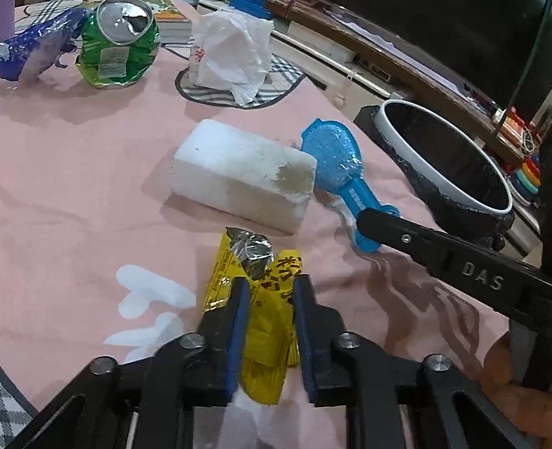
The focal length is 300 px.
pixel of the crushed green can ... (x=119, y=43)
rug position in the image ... no rug in view
depth margin point (x=474, y=23) over point (x=288, y=232) ... 0.593 meters
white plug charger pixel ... not in frame
pink tablecloth (x, y) ... (x=39, y=181)
